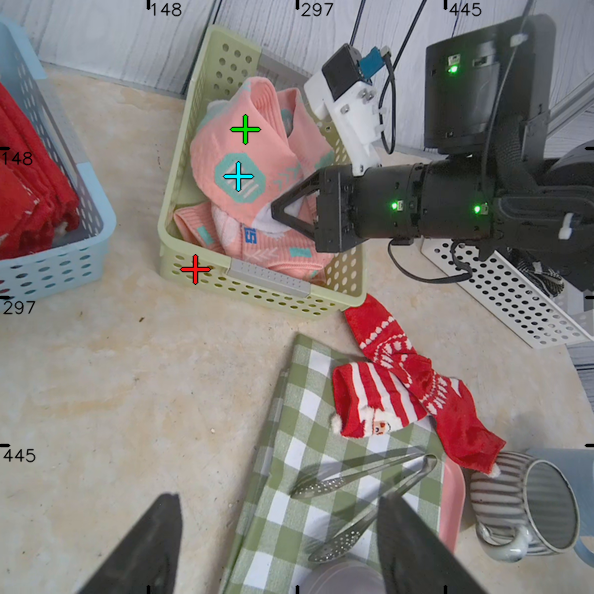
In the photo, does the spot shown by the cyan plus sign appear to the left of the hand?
yes
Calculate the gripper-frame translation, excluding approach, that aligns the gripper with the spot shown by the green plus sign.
left by 2.1 cm and up by 9.1 cm
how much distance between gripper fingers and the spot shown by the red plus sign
23.9 cm
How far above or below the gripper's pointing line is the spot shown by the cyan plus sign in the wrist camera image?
up by 5.4 cm
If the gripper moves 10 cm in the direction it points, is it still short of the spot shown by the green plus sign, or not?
yes
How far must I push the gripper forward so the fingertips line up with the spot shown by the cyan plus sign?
27.5 cm
